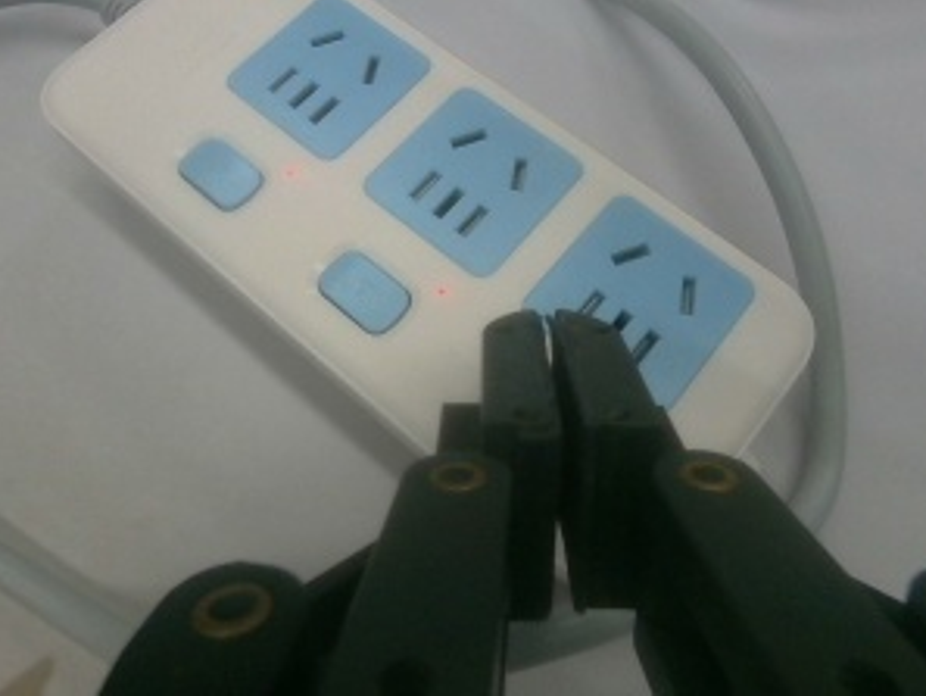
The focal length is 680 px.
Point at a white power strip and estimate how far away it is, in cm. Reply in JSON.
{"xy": [391, 204], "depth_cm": 13.9}
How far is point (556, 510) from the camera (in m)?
0.078
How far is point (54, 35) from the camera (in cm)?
19.1
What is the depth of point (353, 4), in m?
0.157
